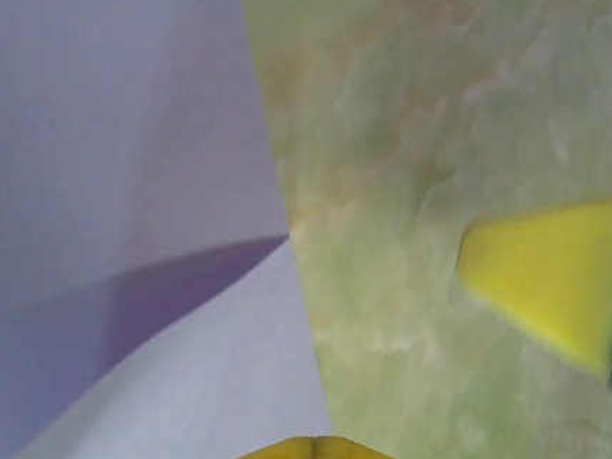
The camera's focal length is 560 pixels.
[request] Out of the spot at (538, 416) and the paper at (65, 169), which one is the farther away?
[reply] the spot at (538, 416)
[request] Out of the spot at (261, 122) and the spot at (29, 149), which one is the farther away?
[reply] the spot at (261, 122)
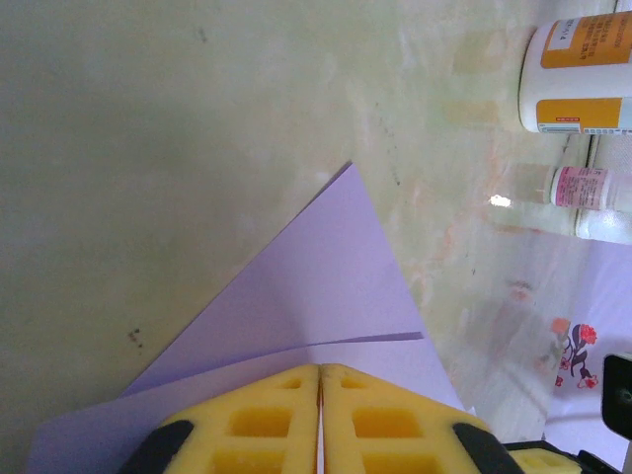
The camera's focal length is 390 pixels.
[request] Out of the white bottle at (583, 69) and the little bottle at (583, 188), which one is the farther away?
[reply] the little bottle
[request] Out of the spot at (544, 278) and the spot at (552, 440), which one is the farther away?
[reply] the spot at (552, 440)
